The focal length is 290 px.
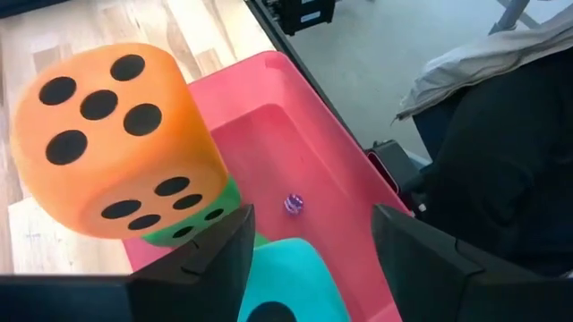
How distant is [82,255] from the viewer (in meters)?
0.26

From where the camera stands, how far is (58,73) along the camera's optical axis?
0.14 m

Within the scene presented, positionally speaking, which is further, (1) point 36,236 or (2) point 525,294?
(1) point 36,236

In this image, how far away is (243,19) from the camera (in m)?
0.38

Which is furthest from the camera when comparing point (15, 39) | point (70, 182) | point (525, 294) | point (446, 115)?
point (446, 115)

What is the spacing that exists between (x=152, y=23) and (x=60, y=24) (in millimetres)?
121

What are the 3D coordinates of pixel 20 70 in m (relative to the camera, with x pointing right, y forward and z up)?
(-0.322, 0.344, 0.112)

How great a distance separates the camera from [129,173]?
0.12 m

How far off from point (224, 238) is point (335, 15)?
66.23 inches

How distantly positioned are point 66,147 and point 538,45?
0.70 m

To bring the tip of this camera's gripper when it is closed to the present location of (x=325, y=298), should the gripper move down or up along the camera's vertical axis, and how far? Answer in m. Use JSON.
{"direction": "down", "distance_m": 0.026}

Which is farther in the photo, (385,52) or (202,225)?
(385,52)

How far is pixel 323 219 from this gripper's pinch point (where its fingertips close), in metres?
0.17

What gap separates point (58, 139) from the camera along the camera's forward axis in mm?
122

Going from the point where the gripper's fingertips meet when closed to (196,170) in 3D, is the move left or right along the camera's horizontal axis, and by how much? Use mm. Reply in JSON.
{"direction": "left", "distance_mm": 55}

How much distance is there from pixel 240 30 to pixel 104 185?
311mm

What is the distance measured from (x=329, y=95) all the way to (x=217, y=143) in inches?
42.57

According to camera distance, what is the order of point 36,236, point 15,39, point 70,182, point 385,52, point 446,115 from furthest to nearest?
1. point 385,52
2. point 446,115
3. point 15,39
4. point 36,236
5. point 70,182

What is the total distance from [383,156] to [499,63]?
0.49 m

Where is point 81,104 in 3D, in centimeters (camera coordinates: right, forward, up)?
(-9.4, 12.9, 2.7)

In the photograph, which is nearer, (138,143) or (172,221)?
(138,143)

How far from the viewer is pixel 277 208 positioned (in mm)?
276

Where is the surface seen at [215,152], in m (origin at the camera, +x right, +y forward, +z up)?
(-0.038, 0.148, 0.006)

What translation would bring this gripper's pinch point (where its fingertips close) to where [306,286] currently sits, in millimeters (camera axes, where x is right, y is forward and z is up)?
(-4, -11, -23)

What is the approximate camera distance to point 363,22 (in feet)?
4.96

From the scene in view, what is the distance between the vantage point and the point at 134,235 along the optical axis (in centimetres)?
16.6

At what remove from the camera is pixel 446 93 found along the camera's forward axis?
627mm
